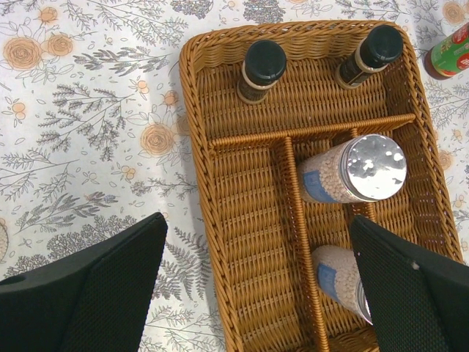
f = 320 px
### Any idea how wide the black-lidded jar seen at (377,51) is? Round it.
roughly 4cm

### How far into the scene is the black-lidded jar seen at (377,51), counting from the camera? Round it.
roughly 33cm

### What's the length of the vector from the black-lidded jar seen at (377,51) to the wicker tray seen at (254,139)? Round it.
roughly 16cm

